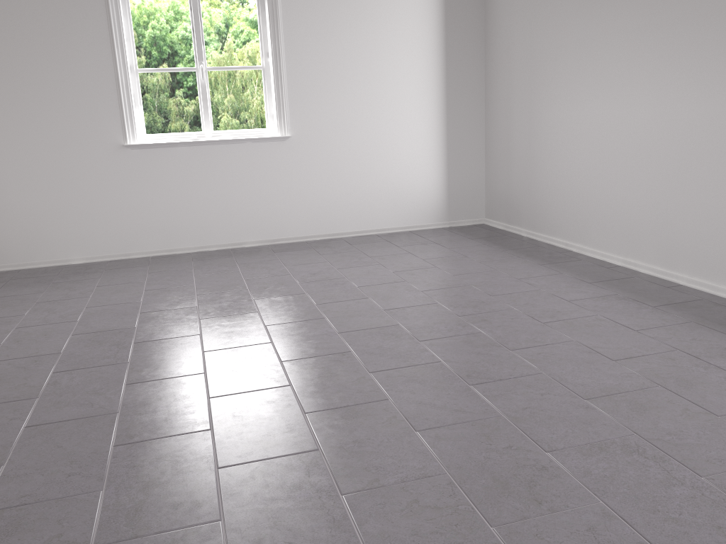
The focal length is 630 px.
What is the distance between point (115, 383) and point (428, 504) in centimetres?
143

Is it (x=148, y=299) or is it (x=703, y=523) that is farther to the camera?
(x=148, y=299)

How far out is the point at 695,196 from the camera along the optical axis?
129 inches

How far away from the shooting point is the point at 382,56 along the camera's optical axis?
16.6 ft

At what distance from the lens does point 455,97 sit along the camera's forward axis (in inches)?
209

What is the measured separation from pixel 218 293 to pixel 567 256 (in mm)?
2291

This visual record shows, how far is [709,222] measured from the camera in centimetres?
321

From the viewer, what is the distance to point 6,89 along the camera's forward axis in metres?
4.38

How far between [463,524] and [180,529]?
2.26ft

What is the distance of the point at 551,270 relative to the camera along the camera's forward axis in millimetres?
3860

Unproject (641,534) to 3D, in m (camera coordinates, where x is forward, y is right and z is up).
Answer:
(1.44, 0.64, -0.60)

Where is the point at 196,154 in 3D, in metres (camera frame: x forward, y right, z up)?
(4.82, -1.28, 0.90)

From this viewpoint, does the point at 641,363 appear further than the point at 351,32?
No

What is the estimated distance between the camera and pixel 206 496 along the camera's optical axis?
1.67 m

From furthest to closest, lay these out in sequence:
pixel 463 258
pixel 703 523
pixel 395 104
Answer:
pixel 395 104 → pixel 463 258 → pixel 703 523

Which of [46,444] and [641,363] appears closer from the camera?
[46,444]

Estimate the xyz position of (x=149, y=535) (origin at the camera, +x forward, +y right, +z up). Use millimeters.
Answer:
(1523, -518, -638)

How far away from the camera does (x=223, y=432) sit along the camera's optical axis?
2.01 m

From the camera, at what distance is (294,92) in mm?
4927

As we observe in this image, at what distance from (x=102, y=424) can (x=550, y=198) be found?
138 inches

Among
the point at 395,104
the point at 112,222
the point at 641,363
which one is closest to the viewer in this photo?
the point at 641,363

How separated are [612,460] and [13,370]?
234 centimetres

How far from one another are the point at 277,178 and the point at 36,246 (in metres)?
1.86
